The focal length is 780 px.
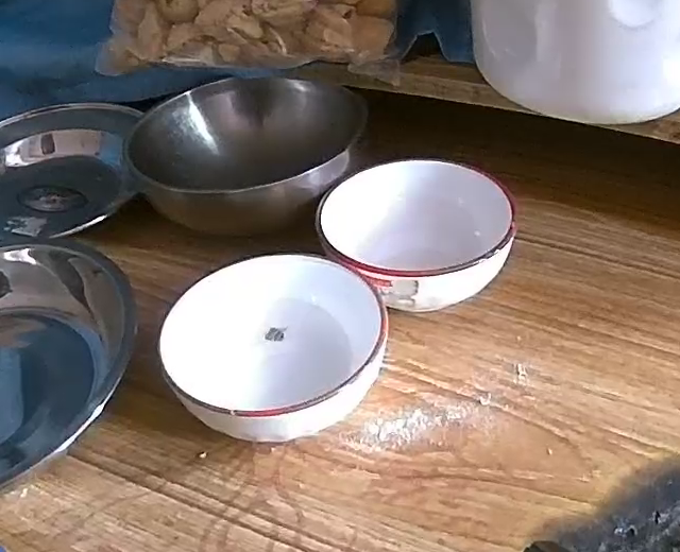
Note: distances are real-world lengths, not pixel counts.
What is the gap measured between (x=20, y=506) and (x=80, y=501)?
0.03 meters

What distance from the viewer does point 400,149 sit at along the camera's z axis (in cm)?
45.8

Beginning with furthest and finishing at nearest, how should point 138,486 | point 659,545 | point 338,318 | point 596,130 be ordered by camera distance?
point 596,130
point 338,318
point 138,486
point 659,545

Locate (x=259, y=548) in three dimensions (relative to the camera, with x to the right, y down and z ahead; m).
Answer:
(-0.027, 0.096, 0.265)

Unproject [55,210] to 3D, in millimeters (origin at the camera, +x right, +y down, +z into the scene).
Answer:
(-168, -41, 447)

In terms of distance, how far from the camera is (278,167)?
41.4 centimetres

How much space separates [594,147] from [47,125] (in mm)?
347

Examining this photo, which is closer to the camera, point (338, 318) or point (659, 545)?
point (659, 545)

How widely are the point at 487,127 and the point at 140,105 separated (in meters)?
0.23

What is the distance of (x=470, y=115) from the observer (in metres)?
0.48

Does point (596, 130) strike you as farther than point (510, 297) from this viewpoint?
Yes

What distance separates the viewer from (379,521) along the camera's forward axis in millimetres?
269

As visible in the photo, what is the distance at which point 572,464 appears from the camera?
28.0 centimetres

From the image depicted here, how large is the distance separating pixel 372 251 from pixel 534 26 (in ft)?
0.42

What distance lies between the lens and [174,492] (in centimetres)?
28.7

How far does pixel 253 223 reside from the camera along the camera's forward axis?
0.37m

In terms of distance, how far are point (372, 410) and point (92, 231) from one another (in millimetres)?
207

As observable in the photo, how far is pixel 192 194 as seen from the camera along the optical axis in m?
0.35

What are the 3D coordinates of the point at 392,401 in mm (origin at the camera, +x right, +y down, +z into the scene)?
(21, 50, 312)

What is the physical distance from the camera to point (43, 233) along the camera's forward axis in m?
0.43

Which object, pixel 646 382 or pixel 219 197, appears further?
pixel 219 197

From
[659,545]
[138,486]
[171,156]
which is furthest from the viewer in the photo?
[171,156]

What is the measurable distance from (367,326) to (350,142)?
0.389ft
